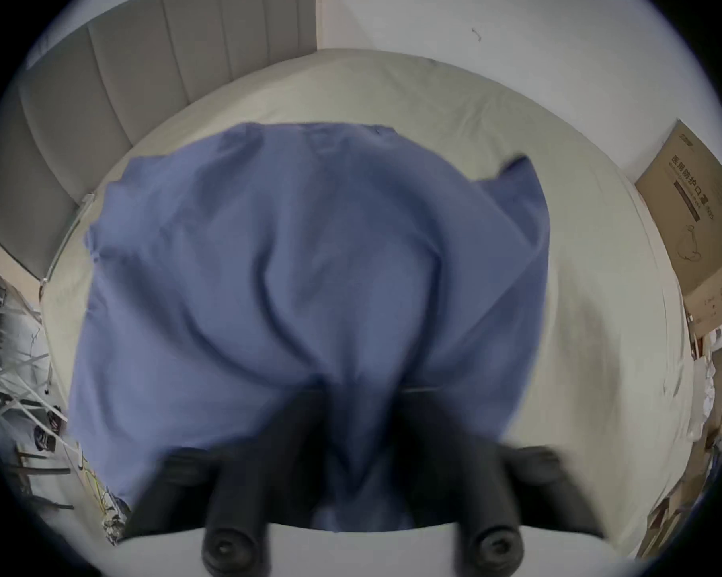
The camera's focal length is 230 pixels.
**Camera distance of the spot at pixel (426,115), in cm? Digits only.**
22.8

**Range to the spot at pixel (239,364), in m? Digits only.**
0.105

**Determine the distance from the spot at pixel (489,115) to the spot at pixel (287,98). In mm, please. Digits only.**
326

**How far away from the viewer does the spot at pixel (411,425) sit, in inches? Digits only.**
2.7

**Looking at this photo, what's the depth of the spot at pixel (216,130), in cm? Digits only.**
20.6

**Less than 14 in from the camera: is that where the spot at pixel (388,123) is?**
yes

